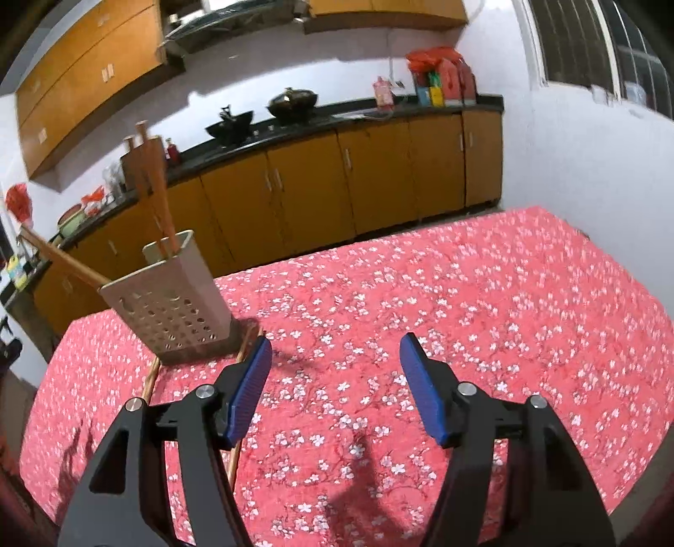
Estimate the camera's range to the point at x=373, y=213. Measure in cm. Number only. 152.2
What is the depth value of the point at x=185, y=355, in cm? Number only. 28.1
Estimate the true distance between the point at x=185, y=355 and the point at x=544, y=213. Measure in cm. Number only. 69.8
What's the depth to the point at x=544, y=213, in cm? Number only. 41.7
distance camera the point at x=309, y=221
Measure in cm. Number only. 146.7
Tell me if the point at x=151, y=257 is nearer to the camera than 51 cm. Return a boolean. True
